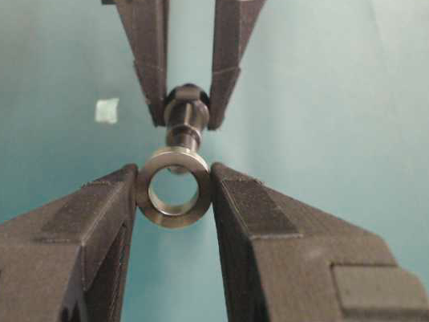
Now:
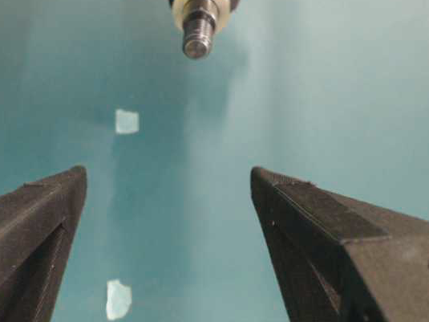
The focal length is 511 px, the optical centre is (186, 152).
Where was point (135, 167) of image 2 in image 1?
hidden
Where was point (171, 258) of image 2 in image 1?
out of view
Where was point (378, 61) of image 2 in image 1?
[359, 174]
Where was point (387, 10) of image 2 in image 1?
[367, 123]
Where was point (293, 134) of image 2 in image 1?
hidden
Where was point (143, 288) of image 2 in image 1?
out of view
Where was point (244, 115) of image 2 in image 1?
hidden
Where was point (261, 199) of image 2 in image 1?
on the gripper
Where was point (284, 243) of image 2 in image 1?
on the gripper
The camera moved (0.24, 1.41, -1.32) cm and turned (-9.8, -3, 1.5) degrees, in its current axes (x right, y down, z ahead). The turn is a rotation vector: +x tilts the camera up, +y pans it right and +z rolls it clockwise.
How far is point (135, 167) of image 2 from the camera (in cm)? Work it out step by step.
Match in image 1: hidden, so can't triangulate
Depth by eye ≈ 28.0 cm
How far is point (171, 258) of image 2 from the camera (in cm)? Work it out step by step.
Match in image 1: out of view, so can't triangulate
Depth by eye ≈ 26.6 cm
